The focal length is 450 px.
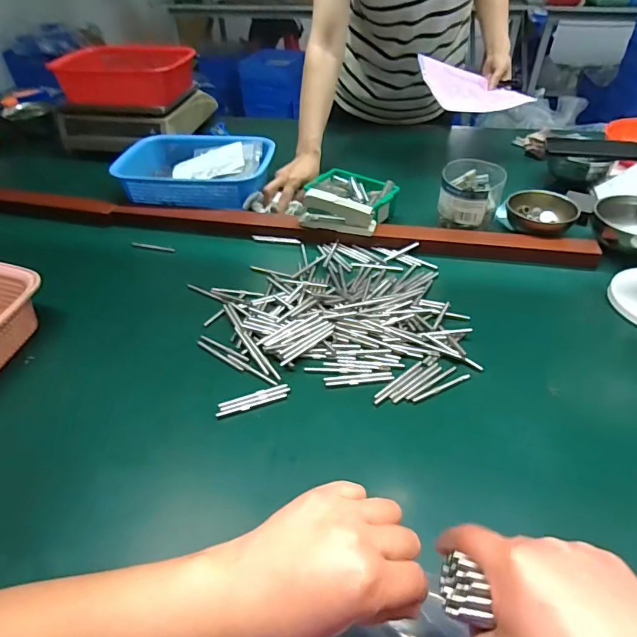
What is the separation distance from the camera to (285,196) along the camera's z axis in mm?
810

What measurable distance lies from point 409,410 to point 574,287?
0.368m

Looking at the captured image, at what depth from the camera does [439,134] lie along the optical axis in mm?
1251

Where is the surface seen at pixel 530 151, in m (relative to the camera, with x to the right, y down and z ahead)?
(0.486, -0.383, 1.031)

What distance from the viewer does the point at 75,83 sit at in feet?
3.078

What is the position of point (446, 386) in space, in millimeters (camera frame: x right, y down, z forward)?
(145, 77, 508)

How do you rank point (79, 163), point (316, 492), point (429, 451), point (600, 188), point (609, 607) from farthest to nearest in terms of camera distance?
point (79, 163) > point (600, 188) > point (429, 451) > point (316, 492) > point (609, 607)

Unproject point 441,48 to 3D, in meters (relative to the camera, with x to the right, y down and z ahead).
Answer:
(0.275, -0.605, 1.007)

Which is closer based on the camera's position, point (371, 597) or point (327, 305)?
point (371, 597)

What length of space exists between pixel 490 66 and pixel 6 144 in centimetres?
116.8

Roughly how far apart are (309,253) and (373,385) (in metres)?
0.292

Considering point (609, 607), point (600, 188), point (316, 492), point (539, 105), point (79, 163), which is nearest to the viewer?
point (609, 607)

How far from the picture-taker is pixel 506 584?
9.11 inches

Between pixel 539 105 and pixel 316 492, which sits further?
pixel 539 105

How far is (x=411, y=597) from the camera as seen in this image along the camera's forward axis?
0.239 m

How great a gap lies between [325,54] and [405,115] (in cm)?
36.3

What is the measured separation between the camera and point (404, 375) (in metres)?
0.516

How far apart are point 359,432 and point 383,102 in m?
0.936

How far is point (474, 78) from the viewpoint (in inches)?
38.44

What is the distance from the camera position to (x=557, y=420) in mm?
486

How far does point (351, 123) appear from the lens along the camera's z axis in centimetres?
119.3

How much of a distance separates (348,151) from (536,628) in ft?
3.925

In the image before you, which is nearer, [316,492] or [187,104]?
[316,492]
